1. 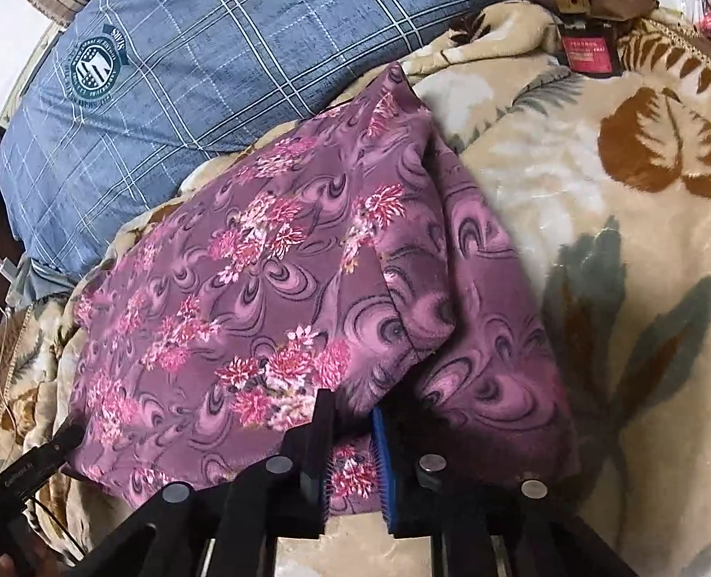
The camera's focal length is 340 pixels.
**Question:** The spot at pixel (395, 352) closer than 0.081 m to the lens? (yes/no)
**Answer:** No

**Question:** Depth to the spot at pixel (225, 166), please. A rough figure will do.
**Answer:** 0.37 m

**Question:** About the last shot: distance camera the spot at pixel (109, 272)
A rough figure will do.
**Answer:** 0.36 m

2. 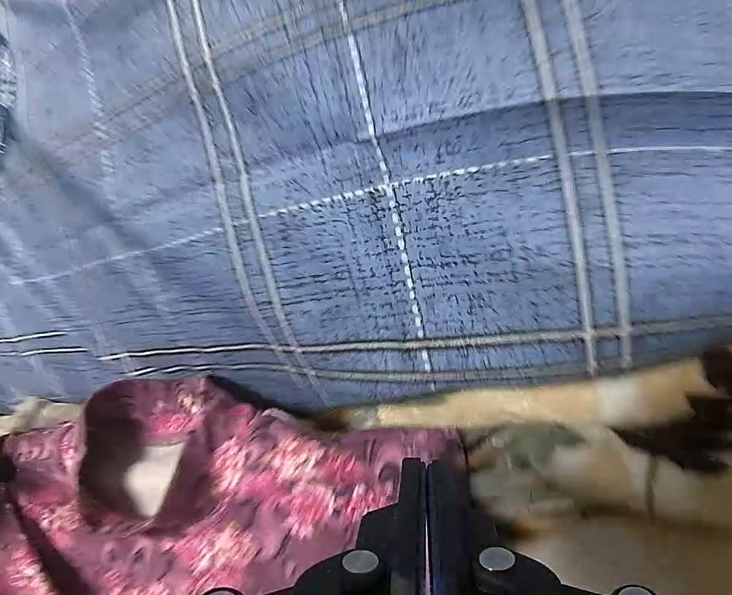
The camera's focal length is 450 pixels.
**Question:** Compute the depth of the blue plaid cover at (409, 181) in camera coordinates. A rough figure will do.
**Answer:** 0.18 m

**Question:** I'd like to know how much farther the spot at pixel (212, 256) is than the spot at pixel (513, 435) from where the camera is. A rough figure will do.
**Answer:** 0.04 m

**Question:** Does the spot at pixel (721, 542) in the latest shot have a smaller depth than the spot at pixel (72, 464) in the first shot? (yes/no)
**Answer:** Yes

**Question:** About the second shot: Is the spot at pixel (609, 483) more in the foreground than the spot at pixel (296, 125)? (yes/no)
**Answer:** Yes

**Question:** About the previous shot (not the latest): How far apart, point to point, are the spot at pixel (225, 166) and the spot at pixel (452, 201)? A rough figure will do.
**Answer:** 0.32 m

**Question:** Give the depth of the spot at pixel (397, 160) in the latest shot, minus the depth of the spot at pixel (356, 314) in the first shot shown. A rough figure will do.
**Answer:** 0.06 m

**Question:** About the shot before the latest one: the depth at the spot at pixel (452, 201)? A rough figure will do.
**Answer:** 0.14 m

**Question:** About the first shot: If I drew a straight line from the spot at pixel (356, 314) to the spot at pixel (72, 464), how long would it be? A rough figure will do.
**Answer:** 0.27 m

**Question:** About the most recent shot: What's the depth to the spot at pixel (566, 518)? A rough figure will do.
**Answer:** 0.16 m

